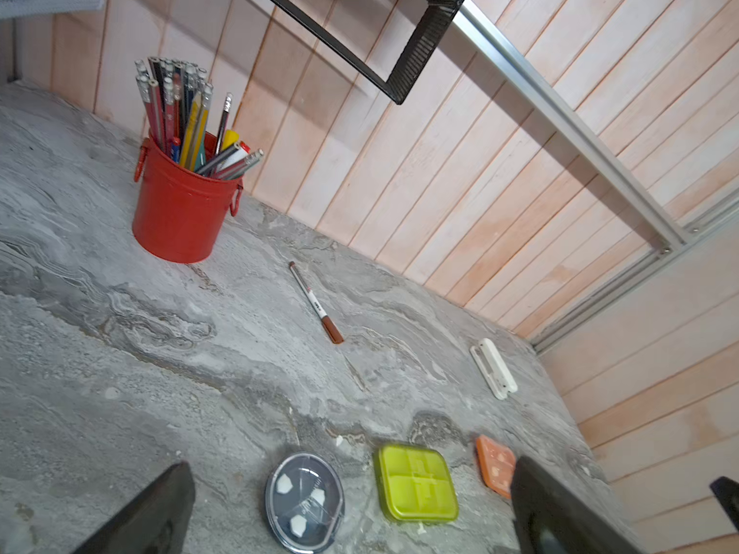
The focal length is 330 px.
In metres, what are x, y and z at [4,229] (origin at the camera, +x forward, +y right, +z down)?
(0.278, -0.333, -0.041)

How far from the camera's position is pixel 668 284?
767 mm

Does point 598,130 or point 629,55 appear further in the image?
point 598,130

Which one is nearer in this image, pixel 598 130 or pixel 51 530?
pixel 51 530

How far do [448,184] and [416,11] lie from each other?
0.851 feet

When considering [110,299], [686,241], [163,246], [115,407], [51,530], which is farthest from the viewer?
[686,241]

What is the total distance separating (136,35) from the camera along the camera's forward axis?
1.438 feet

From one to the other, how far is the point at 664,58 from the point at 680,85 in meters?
0.063

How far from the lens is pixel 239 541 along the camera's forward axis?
235 mm

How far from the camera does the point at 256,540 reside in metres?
0.242

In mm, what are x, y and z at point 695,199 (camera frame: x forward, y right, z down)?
(729, 680, -150)

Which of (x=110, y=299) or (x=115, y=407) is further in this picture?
(x=110, y=299)

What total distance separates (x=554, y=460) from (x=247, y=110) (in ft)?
2.442

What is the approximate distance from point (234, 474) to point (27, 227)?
293mm

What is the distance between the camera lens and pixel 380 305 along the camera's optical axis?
56.2 cm

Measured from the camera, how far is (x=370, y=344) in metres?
0.479

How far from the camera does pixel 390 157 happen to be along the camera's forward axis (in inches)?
23.27

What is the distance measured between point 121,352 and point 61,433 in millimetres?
71

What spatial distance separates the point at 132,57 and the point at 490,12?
50.9 centimetres

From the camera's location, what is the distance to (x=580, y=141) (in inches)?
22.97

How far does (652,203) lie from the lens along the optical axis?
2.185 feet

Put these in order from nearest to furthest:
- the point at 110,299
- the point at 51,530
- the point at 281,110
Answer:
1. the point at 51,530
2. the point at 110,299
3. the point at 281,110

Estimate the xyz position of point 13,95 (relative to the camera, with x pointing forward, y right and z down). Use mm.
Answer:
(388, -446, -214)
